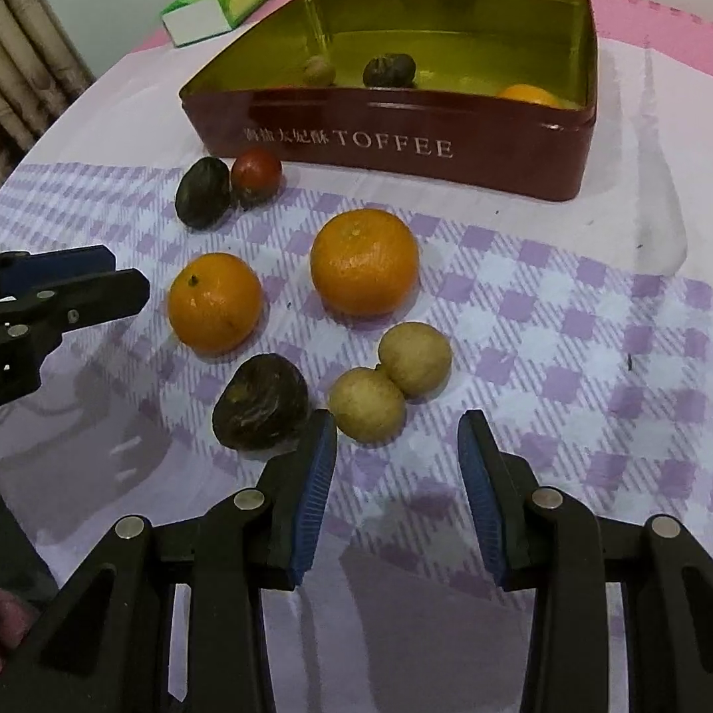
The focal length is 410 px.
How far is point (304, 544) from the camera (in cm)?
7.5
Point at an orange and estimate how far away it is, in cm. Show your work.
Pixel: (363, 256)
Edge pixels: (310, 262), (418, 262)
Apparent size = 418 - 310 = 108 px
True size ≈ 4.0 cm
Depth = focal length * true size / apparent size = 410 * 4.0 / 108 = 15.2 cm
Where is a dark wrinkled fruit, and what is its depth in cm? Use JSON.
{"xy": [263, 406], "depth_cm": 12.6}
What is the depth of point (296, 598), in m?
0.117
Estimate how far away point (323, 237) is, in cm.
14.9
